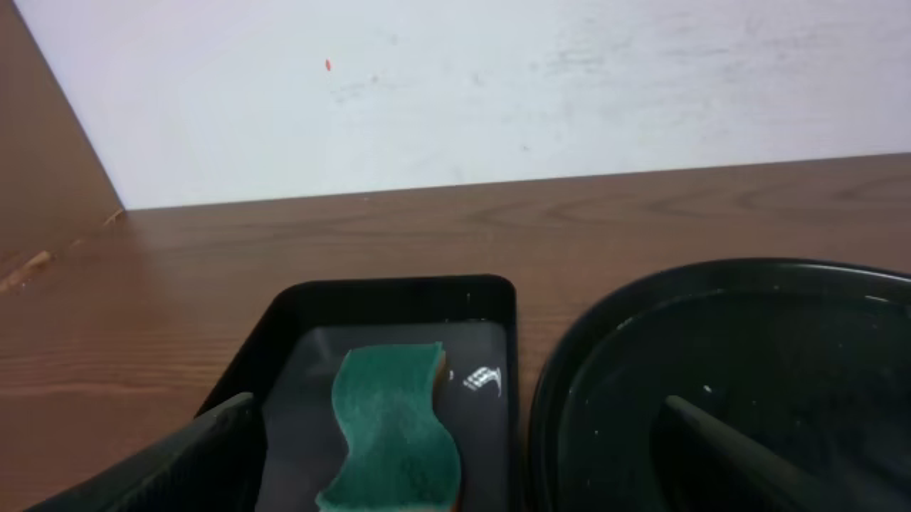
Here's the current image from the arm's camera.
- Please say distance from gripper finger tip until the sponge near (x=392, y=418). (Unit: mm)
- 180 millimeters
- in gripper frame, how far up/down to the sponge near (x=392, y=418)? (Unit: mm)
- down 126 millimeters
